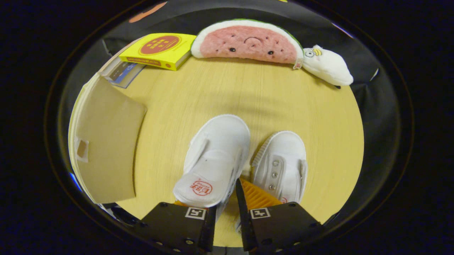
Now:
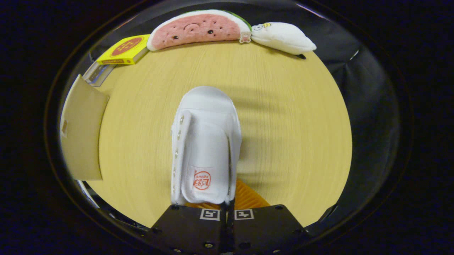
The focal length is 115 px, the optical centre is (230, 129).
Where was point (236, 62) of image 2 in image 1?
[292, 92]
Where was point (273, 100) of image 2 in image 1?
[319, 135]
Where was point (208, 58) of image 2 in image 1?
[266, 83]
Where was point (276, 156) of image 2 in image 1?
[316, 179]
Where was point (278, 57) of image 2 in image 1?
[320, 87]
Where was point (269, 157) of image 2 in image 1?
[312, 180]
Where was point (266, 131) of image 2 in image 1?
[313, 162]
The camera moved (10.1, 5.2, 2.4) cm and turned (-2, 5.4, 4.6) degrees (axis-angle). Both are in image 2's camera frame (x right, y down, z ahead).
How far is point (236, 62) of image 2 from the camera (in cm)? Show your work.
Match in image 1: (292, 92)
Lens distortion: too large to triangulate
Estimated depth: about 21.1 cm
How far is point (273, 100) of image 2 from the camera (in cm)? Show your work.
Match in image 1: (319, 135)
Lens distortion: too large to triangulate
Estimated depth: about 18.8 cm
